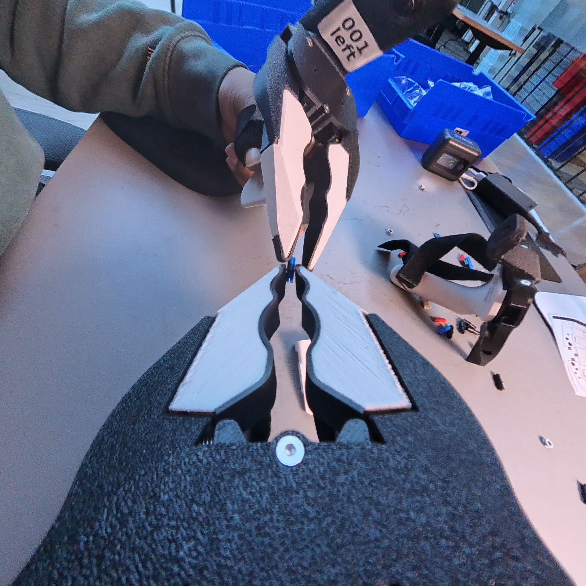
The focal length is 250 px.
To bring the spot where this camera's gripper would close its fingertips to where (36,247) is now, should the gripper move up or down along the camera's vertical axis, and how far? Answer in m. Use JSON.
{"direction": "up", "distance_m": 0.020}

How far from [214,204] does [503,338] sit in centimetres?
30.0

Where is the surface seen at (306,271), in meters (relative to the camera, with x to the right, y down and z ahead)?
(0.007, -0.011, 0.128)

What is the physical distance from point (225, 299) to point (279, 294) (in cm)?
10.3

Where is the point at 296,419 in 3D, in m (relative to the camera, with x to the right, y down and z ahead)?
(0.002, 0.093, 0.180)

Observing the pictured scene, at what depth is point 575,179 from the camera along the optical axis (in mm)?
3297

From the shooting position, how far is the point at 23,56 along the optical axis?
0.713ft

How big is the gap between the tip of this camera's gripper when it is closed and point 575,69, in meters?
5.815

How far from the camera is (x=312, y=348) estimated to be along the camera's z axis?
0.082 meters

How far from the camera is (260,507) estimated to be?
4.4 centimetres

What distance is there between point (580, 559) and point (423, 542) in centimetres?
29.8

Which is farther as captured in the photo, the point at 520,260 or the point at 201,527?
the point at 520,260

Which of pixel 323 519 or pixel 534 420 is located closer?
pixel 323 519

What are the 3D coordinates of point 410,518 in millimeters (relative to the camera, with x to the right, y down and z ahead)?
(21, 39, 43)

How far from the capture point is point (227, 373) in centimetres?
7.3

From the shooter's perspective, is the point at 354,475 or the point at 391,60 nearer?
the point at 354,475

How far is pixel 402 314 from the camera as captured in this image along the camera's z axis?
264 mm

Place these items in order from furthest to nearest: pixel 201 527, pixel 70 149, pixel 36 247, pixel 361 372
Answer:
pixel 70 149 > pixel 36 247 > pixel 361 372 > pixel 201 527

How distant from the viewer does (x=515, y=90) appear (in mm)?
4027

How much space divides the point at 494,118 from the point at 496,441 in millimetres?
628

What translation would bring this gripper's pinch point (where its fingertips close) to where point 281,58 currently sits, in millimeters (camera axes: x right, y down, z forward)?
(-7, -130, -2)

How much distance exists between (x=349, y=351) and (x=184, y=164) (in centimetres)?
26.9

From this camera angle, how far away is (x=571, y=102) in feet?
11.096

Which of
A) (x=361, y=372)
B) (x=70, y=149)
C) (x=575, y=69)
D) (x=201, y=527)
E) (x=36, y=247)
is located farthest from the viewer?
(x=575, y=69)

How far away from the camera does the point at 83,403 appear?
0.149 m

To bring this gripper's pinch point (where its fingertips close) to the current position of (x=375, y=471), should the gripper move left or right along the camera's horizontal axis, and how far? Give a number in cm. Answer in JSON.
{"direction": "right", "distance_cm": 1.6}

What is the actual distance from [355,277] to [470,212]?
32.1cm
